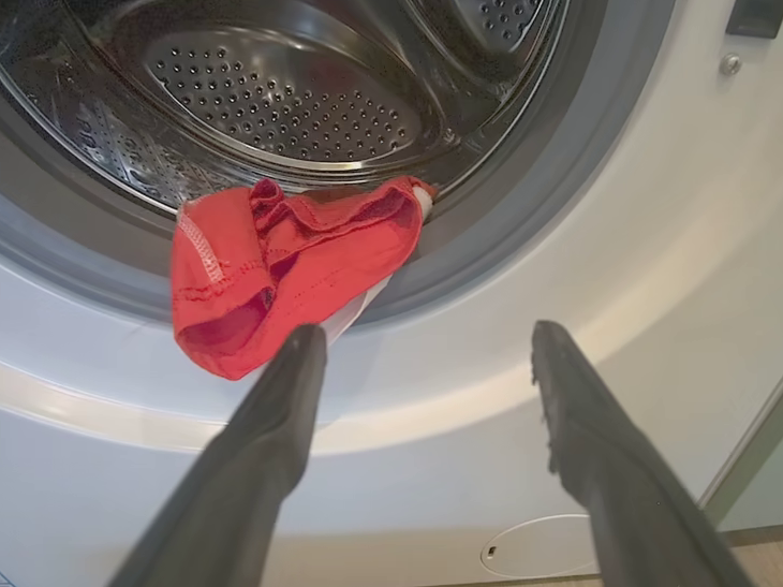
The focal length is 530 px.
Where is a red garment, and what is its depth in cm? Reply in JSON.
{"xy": [264, 260], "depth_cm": 24.8}
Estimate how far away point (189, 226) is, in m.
0.248
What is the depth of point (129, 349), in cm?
27.7
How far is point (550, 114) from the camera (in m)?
0.234
